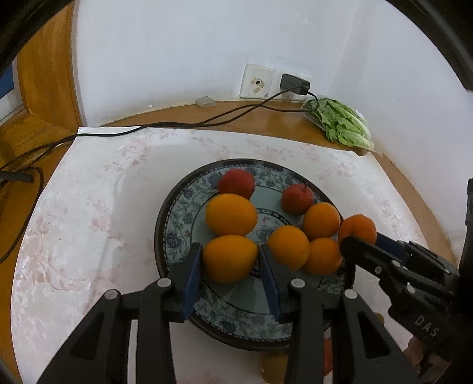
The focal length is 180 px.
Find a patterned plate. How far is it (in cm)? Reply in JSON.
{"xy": [174, 219], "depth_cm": 13.6}
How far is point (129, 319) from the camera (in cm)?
6.3
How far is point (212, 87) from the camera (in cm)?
32.0
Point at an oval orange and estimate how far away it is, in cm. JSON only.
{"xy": [229, 258], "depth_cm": 10.4}
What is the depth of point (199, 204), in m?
0.156
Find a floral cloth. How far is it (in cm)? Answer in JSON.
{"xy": [89, 213], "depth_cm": 13.3}
